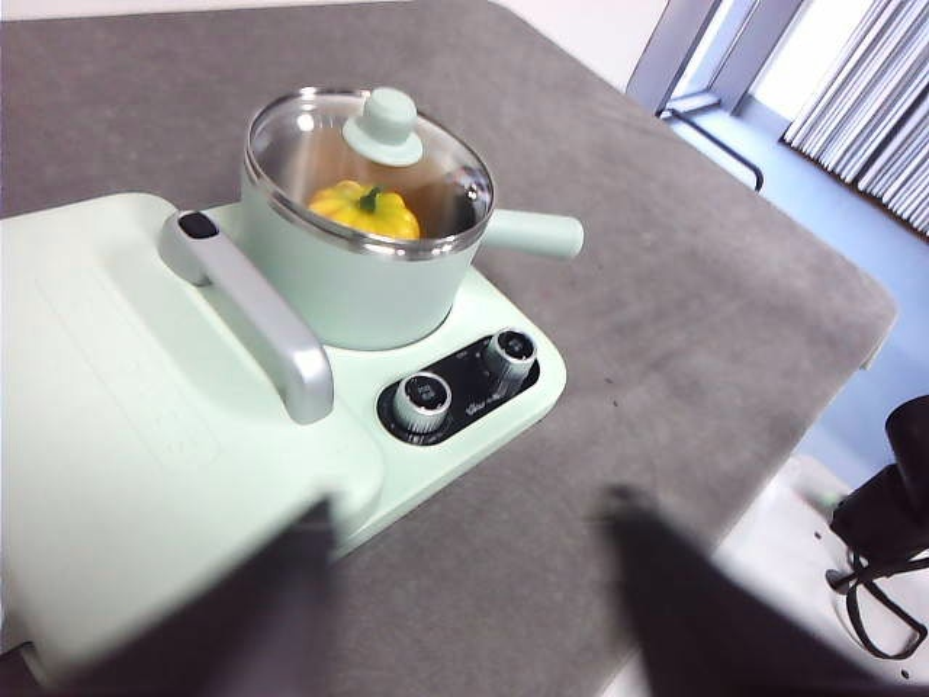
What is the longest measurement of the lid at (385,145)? 0.153 m.
